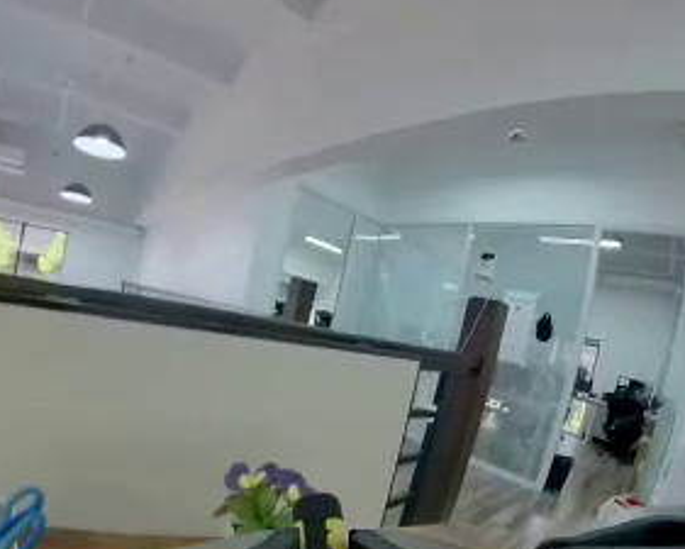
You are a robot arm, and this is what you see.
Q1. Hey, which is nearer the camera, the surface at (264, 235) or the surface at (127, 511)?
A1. surface at (127, 511)

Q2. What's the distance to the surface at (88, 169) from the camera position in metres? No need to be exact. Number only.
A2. 5.2

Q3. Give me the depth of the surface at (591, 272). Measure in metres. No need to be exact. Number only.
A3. 3.0

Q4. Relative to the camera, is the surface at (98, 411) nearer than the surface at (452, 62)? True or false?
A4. True

